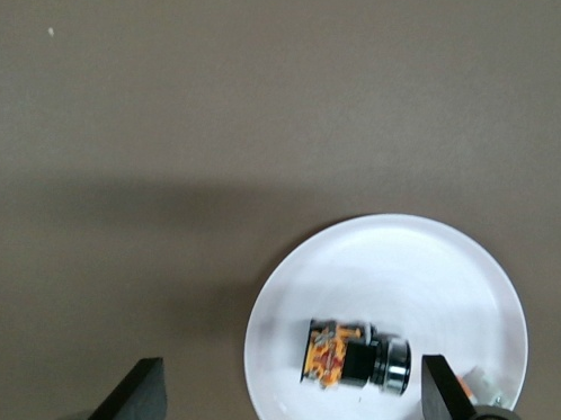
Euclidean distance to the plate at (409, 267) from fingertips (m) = 0.15
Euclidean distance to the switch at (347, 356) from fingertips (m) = 0.11
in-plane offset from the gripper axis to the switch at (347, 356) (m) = 0.03 right, 0.05 down
